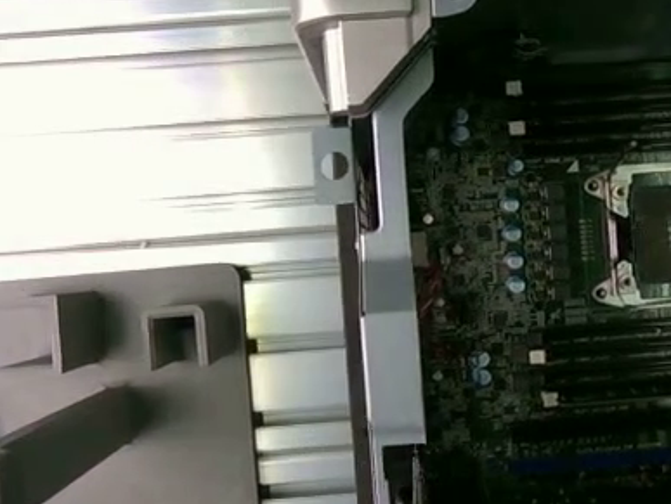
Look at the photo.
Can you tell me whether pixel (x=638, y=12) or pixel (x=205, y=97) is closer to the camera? It's pixel (x=638, y=12).
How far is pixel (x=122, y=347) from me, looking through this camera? 0.378 m or so.
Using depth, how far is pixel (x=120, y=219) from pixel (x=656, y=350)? It comes to 0.292 m.
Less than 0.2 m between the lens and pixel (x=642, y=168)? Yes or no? no
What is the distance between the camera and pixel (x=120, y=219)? Close to 0.384 m.
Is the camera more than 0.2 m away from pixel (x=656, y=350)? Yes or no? yes
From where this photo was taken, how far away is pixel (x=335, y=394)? I'd say 0.372 m.
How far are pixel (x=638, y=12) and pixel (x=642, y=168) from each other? Around 0.097 m.
